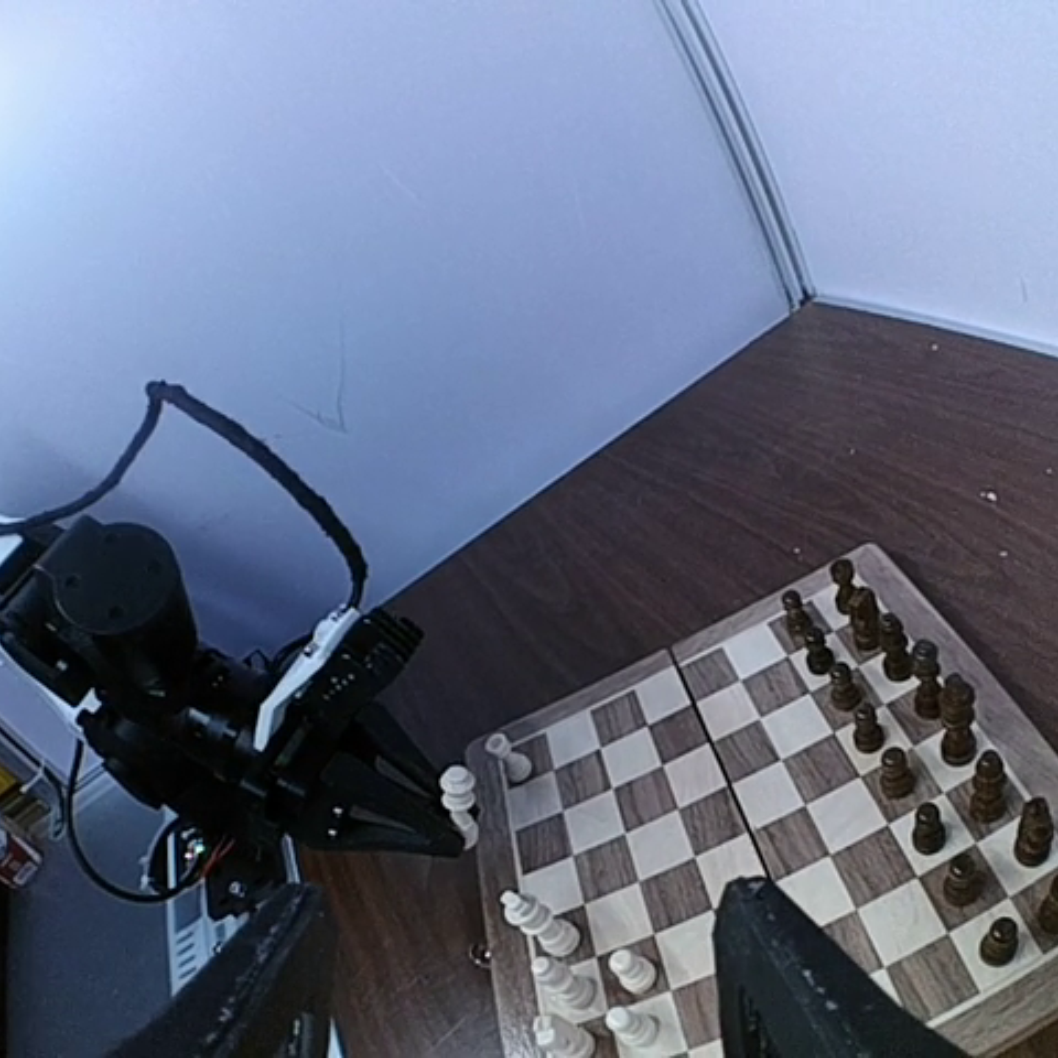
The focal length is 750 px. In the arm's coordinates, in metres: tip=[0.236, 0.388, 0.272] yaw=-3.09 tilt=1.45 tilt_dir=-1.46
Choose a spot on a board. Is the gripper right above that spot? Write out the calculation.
Board: pixel (706, 765)
Spot straight below the gripper: below the picture
Offset right in the picture ≈ -0.006 m
Offset up in the picture ≈ 0.197 m
Picture right, in the arm's axes = (cos(yaw), sin(yaw)) = (cos(-3.09), sin(-3.09)) = (-0.999, -0.052)
Picture up, in the arm's axes = (-sin(yaw), cos(yaw)) = (0.052, -0.999)
Move = offset right × picture right + offset up × picture up = -0.006 × (-0.999, -0.052) + 0.197 × (0.052, -0.999) = (0.016, -0.196) m
New position = tip + move = (0.236, 0.388) + (0.016, -0.196) = (0.252, 0.192) m
Length of the move = √(0.016² + (-0.196)²) = 0.197 m
Lined up (within 0.02 m)? 0.197 ≥ 0.02, so no
